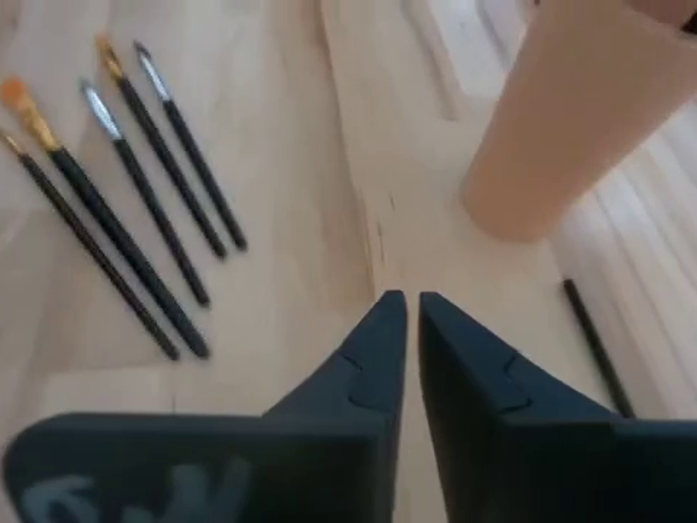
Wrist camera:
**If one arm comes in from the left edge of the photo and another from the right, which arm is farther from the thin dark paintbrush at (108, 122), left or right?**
right

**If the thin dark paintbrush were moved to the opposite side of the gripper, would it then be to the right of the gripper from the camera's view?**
yes

